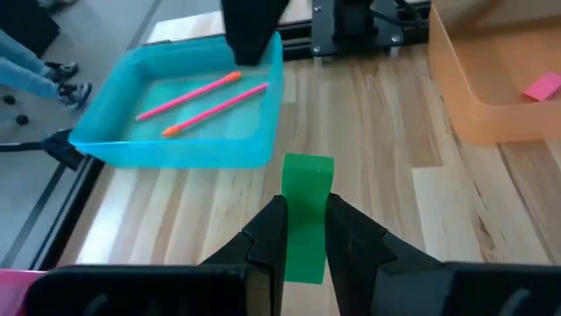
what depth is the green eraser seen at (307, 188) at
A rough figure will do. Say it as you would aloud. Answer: ten centimetres
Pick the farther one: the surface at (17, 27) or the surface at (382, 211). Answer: the surface at (17, 27)
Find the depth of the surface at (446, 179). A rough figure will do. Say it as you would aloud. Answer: twenty-nine centimetres
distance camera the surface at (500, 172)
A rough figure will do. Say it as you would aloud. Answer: twenty-eight centimetres
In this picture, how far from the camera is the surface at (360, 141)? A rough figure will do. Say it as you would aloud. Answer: thirty-three centimetres
